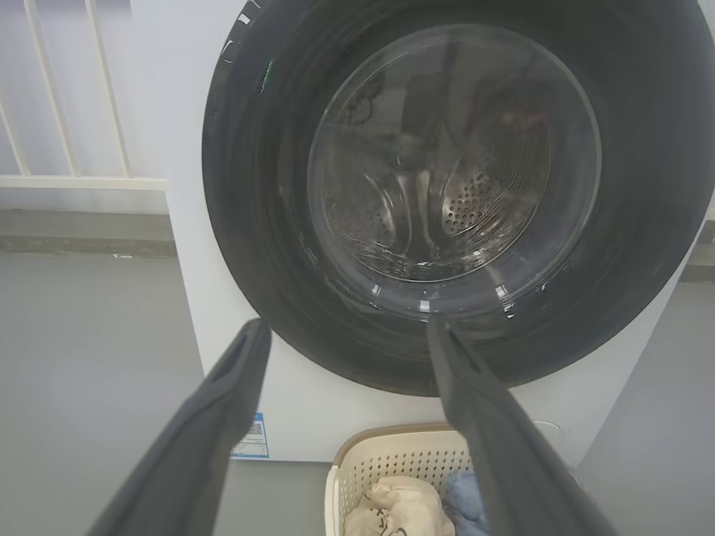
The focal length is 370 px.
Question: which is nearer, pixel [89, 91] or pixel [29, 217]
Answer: Pixel [89, 91] is the nearer one.

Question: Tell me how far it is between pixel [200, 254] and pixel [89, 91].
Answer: 1100 millimetres

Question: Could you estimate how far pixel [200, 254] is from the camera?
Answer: 415 millimetres from the camera.

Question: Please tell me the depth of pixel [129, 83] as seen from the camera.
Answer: Roughly 1112 millimetres.

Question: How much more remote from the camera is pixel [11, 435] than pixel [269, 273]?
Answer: By about 217 millimetres.

